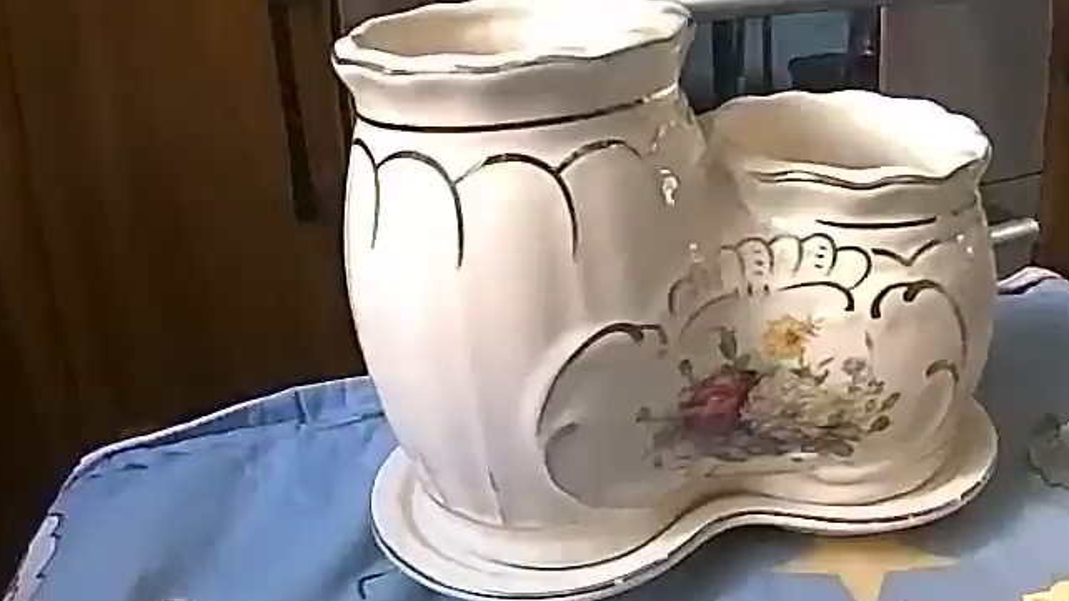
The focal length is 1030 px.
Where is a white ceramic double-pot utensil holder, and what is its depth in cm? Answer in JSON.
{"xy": [636, 327], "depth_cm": 22.6}
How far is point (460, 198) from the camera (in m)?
0.212
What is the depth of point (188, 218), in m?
0.540
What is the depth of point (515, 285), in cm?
21.6
